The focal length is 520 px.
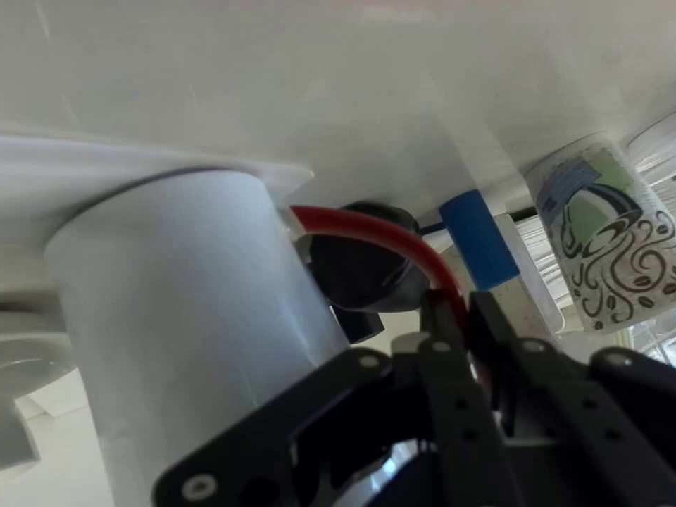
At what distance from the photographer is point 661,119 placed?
355 mm

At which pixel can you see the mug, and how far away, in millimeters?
[181, 310], 143 millimeters

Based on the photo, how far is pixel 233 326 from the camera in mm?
143

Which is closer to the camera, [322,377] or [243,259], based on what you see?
[322,377]

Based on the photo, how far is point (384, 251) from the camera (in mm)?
242

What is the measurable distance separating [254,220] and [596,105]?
205 millimetres

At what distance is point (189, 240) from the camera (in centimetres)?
15.1

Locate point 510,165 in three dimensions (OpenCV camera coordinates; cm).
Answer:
(10.5, -5.4, 31.0)

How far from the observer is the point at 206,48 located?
116 mm

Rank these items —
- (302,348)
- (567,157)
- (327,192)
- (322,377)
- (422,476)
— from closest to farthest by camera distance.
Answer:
(422,476) → (322,377) → (302,348) → (327,192) → (567,157)

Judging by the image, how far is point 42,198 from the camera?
14.6 centimetres

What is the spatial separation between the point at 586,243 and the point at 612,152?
61 mm

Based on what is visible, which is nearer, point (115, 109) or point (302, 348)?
point (115, 109)

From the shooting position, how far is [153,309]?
0.143m

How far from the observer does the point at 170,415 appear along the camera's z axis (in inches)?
5.32

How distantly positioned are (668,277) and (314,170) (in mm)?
218

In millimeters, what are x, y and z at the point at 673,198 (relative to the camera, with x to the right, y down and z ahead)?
(407, -66, 605)

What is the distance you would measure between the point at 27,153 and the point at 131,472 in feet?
0.272
